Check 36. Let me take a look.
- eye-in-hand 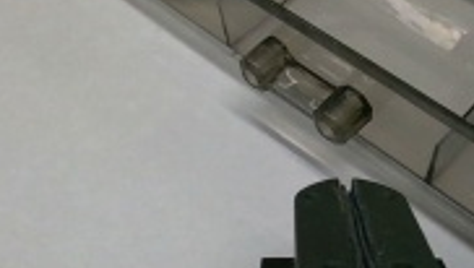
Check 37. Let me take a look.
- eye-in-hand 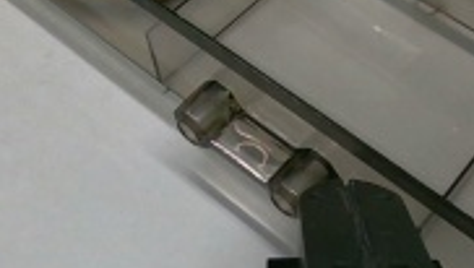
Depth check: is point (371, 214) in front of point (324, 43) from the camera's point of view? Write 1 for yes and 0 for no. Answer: 1
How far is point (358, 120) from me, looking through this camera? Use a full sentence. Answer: The camera's distance to point (358, 120) comes out to 5.3 inches.
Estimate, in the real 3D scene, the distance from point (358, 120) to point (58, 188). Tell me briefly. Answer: Straight-line distance, point (358, 120) to point (58, 188): 2.8 inches.
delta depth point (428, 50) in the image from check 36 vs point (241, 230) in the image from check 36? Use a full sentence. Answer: The distance from the camera to point (428, 50) in the image from check 36 minus the distance to point (241, 230) in the image from check 36 comes out to 1.0 inches.
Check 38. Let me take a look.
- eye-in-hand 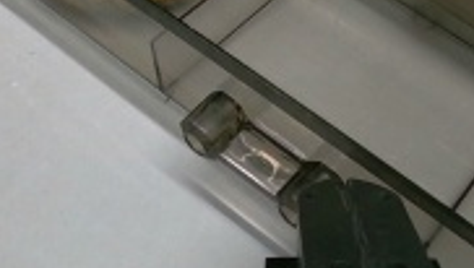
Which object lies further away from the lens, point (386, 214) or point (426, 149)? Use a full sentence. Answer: Given point (386, 214) and point (426, 149), the farther one from the lens is point (426, 149).
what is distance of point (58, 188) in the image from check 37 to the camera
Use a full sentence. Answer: The distance between the lens and point (58, 188) in the image from check 37 is 5.1 inches.
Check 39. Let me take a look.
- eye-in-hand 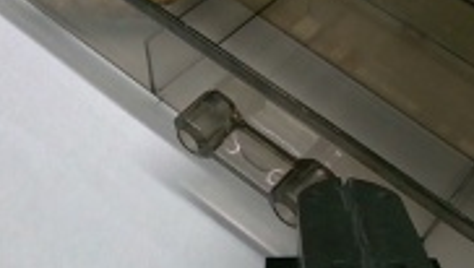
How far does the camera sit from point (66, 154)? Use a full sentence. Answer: The depth of point (66, 154) is 5.3 inches.
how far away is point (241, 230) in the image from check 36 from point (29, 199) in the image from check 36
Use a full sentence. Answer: A straight line from point (29, 199) in the image from check 36 to point (241, 230) in the image from check 36 would be 2.2 inches long.
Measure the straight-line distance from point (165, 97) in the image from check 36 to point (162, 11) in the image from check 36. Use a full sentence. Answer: Measured in 3D, the distance from point (165, 97) in the image from check 36 to point (162, 11) in the image from check 36 is 1.4 inches.
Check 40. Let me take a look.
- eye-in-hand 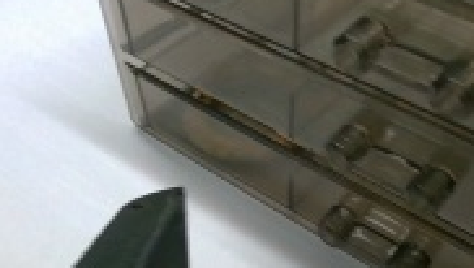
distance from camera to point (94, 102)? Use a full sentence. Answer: The distance from the camera to point (94, 102) is 10.2 inches.
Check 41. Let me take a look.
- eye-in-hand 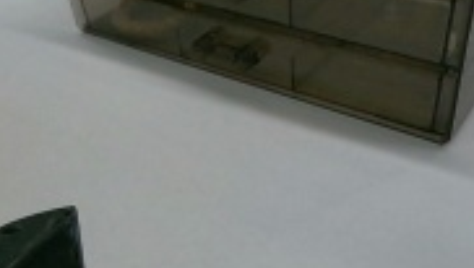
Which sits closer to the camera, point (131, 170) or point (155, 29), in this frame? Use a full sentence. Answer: Looking at point (131, 170) and point (155, 29), what sits nearer the lens is point (131, 170).
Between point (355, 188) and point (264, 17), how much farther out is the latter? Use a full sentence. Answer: Along the depth axis, point (264, 17) lies beyond point (355, 188) by 1.6 inches.
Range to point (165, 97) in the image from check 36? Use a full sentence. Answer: The depth of point (165, 97) in the image from check 36 is 6.5 inches.
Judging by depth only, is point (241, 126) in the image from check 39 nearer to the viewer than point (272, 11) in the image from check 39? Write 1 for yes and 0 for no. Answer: 1
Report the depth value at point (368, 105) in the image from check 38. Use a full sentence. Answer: The camera sees point (368, 105) in the image from check 38 at a depth of 5.6 inches.
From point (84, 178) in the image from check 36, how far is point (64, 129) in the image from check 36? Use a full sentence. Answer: The estimated distance from point (64, 129) in the image from check 36 to point (84, 178) in the image from check 36 is 0.7 inches.
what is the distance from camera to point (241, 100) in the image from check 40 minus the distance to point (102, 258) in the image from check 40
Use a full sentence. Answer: Behind point (102, 258) in the image from check 40, at a greater camera distance, sits point (241, 100) in the image from check 40, by 4.3 inches.
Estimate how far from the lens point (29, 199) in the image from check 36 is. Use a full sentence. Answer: Relative to the camera, point (29, 199) in the image from check 36 sits at a depth of 6.0 inches.
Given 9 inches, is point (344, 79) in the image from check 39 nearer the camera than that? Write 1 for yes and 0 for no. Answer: 1
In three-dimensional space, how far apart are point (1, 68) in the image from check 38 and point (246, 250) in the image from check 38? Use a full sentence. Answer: Between point (1, 68) in the image from check 38 and point (246, 250) in the image from check 38, the distance is 3.0 inches.
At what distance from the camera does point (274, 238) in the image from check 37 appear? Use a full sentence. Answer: Along the camera's viewing axis, point (274, 238) in the image from check 37 is 4.7 inches out.
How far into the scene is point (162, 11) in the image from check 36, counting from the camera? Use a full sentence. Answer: Point (162, 11) in the image from check 36 is at a depth of 7.3 inches.
